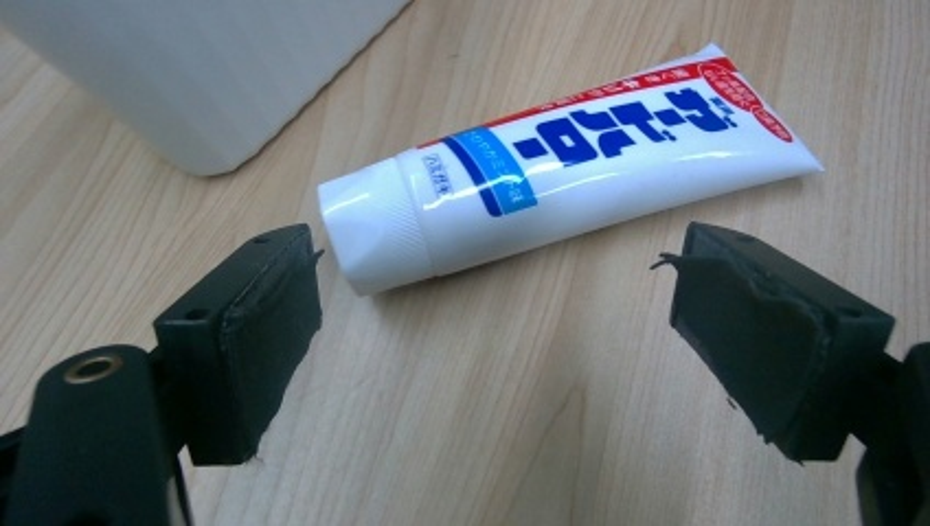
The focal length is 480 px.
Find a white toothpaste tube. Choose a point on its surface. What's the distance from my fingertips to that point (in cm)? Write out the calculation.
Where the fingertips would meet: pixel (486, 242), depth ≈ 10.8 cm
White toothpaste tube: pixel (670, 136), depth ≈ 14.7 cm
Ahead = object depth − fingertip depth = 14.7 − 10.8 = 3.9 cm
Right of the fingertips ≈ 5.9 cm
Down from the fingertips ≈ -3.5 cm
Total distance = √(ahead² + right² + down²) = √(3.9² + 5.9² + (-3.5)²) = 7.9 cm
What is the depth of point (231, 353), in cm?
6.8
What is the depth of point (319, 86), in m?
0.192
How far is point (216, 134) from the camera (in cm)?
16.6
